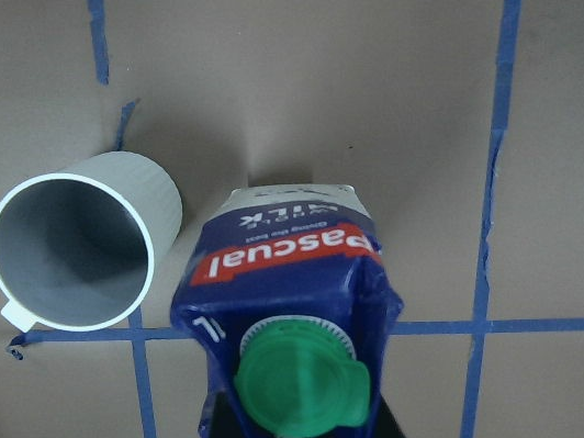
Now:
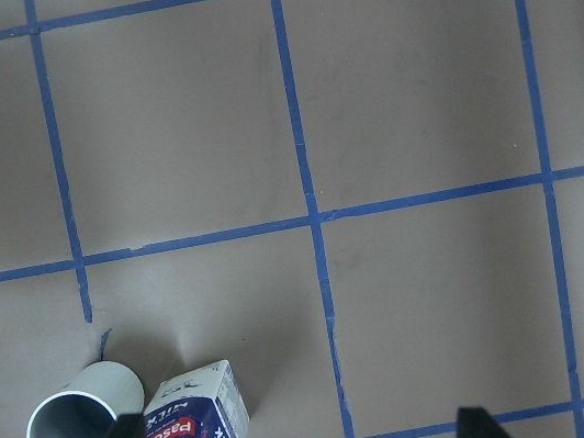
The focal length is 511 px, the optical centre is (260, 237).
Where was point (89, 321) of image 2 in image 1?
[103, 81]
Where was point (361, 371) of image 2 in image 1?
[524, 224]
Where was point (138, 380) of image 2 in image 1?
[176, 189]
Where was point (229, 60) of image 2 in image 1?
out of view
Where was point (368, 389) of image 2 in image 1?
[526, 251]
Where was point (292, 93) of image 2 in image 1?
out of view
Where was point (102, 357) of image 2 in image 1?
[121, 145]
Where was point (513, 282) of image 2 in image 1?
out of view
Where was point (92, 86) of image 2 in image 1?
out of view
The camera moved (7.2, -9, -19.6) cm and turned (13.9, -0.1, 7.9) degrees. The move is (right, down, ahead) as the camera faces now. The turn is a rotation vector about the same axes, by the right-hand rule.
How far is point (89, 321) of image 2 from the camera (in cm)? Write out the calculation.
Same point in image 1: (103, 81)
Lens distortion: small
With the camera's turn undone = (103, 81) rotated by (-13.9, 0.1, -7.9) degrees = (99, 231)
Disparity in y = 231 − 321 = -90 px
Pixels from centre = 231 − 237 = -6 px
Depth = (focal length × move down − pixels from centre × move ahead) ÷ disparity = (511 × (-9) − (-6) × (-19.6)) ÷ (-90) = (-4599 − 117.6) ÷ (-90) = -4716.6 ÷ (-90) = 52.4 cm
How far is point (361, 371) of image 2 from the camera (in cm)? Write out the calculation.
Same point in image 1: (524, 224)
Lens distortion: small
With the camera's turn undone = (524, 224) rotated by (-13.9, 0.1, -7.9) degrees = (533, 312)
Disparity in x = 533 − 361 = 172 px
Pixels from centre = 533 − 260 = 273 px
Depth = (focal length × move right − pixels from centre × move ahead) ÷ disparity = (511 × 7.2 − 273 × (-19.6)) ÷ 172 = (3679.2 − (-5350.8)) ÷ 172 = 9030 ÷ 172 = 52.5 cm
